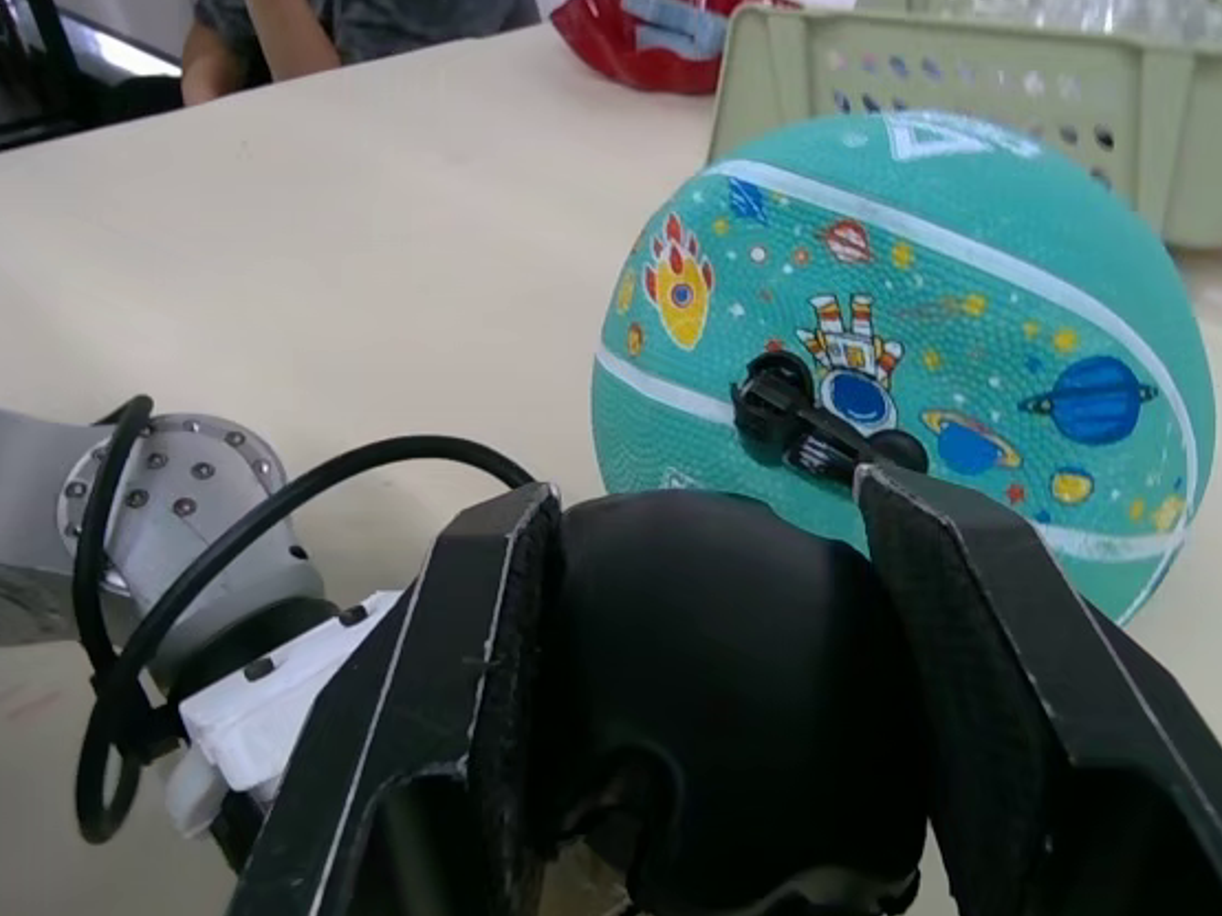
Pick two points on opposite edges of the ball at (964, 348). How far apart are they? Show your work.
Actual size ~ 16.0 cm
Edges: (624, 261), (1216, 414)
Size in pixels = sqrt((1216 - 624)**2 + (414 - 261)**2) = 611 px
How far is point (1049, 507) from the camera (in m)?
0.198
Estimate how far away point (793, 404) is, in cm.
20.6
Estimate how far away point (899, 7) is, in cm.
66.9
